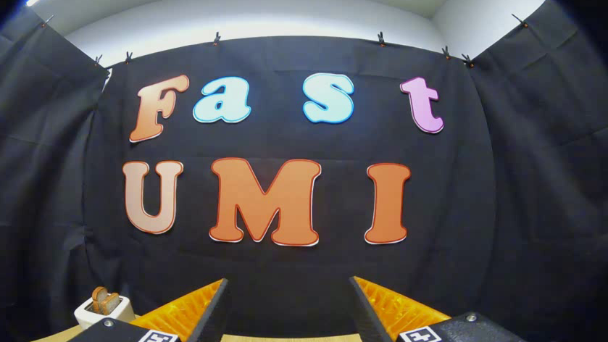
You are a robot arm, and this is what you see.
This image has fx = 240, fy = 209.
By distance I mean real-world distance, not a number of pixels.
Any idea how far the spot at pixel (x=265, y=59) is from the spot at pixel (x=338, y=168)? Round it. Approximately 0.59m.
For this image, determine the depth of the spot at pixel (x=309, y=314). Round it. Approximately 0.70m.
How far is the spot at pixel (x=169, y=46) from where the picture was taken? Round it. Approximately 0.91m.
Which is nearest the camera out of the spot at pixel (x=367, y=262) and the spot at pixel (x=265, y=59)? The spot at pixel (x=367, y=262).
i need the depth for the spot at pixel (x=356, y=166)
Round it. Approximately 0.80m.
